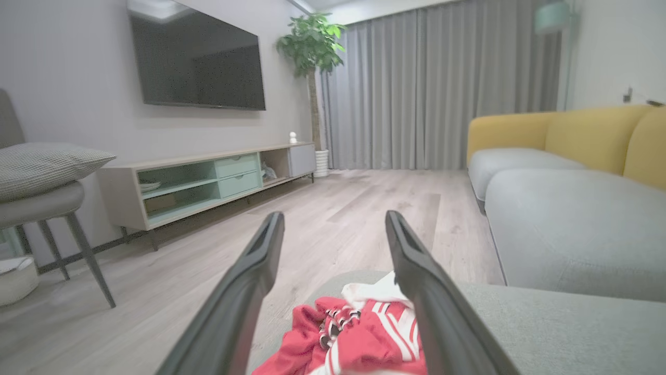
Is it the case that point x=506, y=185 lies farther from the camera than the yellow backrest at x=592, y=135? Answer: no
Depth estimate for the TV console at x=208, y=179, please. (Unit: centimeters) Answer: 185.2 centimeters
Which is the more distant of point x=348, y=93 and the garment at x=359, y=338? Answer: point x=348, y=93
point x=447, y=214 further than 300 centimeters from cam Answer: no
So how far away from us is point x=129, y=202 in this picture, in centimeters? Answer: 144.9 centimeters
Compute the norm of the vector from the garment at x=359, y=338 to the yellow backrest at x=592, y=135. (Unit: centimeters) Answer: 206.8 centimeters
